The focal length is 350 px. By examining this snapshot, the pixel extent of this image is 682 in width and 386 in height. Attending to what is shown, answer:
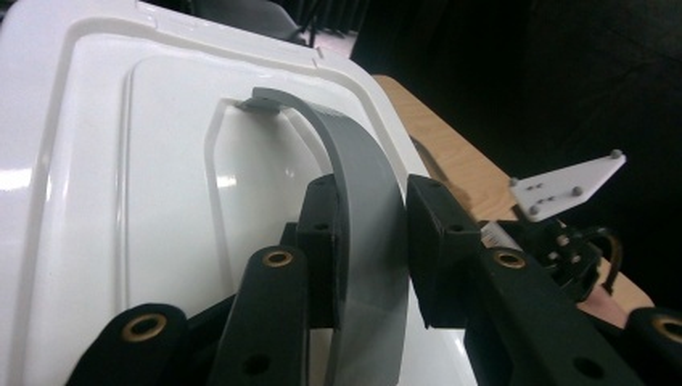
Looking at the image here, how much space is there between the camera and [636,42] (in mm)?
991

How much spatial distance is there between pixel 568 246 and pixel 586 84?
1114 mm

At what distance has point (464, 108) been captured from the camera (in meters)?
1.41

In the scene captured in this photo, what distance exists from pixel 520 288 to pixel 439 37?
5.156ft

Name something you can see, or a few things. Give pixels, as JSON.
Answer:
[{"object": "handle", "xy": [354, 161]}, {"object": "lid", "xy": [121, 161]}]

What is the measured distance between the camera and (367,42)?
1581mm

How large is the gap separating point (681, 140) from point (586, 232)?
1.04m

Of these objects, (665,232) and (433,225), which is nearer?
(433,225)

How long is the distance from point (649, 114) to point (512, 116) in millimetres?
382

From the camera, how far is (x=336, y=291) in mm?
82

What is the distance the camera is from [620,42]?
101.7 cm

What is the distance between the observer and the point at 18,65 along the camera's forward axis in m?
0.15

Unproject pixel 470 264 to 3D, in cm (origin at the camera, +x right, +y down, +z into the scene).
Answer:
(2.9, 1.6, 7.6)

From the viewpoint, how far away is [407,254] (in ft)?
0.31

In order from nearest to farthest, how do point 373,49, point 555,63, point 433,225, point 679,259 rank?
point 433,225
point 679,259
point 555,63
point 373,49

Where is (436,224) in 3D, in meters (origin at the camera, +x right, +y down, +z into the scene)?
(0.022, 0.007, 0.078)

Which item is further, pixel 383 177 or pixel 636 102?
pixel 636 102

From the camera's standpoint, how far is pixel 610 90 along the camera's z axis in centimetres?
105.3
